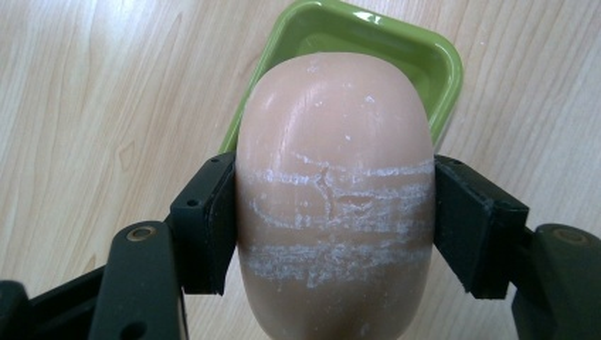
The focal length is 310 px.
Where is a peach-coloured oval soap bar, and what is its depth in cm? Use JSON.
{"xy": [335, 159], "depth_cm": 6.7}
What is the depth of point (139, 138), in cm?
20.3
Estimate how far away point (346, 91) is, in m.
0.07
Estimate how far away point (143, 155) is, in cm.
20.2
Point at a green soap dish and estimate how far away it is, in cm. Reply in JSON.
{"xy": [319, 24], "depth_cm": 14.9}
